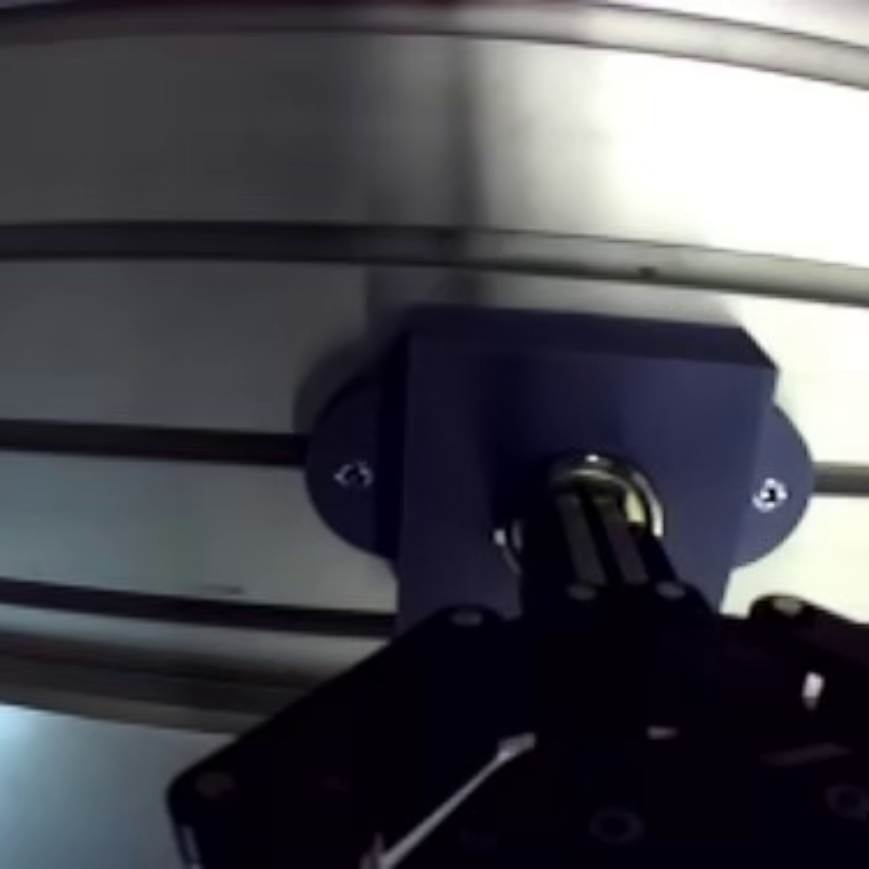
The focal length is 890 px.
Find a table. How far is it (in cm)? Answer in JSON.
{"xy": [31, 324], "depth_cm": 19.3}
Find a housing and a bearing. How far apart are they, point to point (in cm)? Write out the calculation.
Housing: pixel (470, 405), depth ~ 17.3 cm
Bearing: pixel (602, 479), depth ~ 17.5 cm
Difference across the image ~ 3.0 cm
Depth difference = 17.5 - 17.3 = 0.2 cm
Total distance = sqrt(difference across the image**2 + depth difference**2) = sqrt(3.0**2 + 0.2**2) = 3.0 cm
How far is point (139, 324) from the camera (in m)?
0.193
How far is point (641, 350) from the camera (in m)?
0.174
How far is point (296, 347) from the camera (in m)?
0.194
